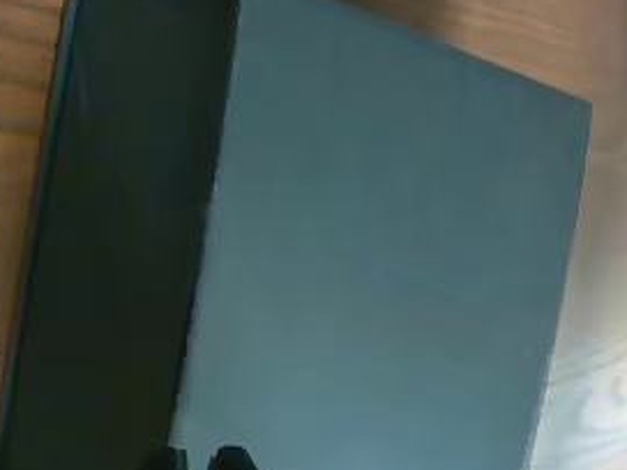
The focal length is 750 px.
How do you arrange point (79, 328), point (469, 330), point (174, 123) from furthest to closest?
1. point (469, 330)
2. point (79, 328)
3. point (174, 123)

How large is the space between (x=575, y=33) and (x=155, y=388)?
15.51 inches

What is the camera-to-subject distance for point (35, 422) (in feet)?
0.745

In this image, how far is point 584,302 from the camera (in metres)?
0.596

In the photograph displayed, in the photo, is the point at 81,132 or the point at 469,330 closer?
the point at 81,132

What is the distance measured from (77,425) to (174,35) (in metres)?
0.115

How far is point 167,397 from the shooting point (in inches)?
7.35

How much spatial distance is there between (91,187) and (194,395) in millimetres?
71

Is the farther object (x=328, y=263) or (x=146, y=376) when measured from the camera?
(x=328, y=263)

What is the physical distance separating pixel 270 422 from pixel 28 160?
11.2cm

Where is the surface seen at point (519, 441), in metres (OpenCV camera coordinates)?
(0.081, 0.084, 0.322)

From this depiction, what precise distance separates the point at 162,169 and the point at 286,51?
1.73 inches

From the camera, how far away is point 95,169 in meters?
0.214

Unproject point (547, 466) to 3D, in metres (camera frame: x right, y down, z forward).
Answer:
(0.176, 0.179, 0.617)

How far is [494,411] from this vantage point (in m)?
0.303

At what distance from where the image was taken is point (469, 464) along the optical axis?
0.295m

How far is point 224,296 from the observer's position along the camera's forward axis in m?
0.188

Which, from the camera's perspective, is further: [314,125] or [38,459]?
[38,459]

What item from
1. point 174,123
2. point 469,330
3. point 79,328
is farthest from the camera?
point 469,330

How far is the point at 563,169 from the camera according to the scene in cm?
31.0

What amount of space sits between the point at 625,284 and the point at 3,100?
0.555 m

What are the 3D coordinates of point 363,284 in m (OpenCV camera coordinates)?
(0.013, 0.015, 0.229)

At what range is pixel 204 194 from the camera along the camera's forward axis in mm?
182
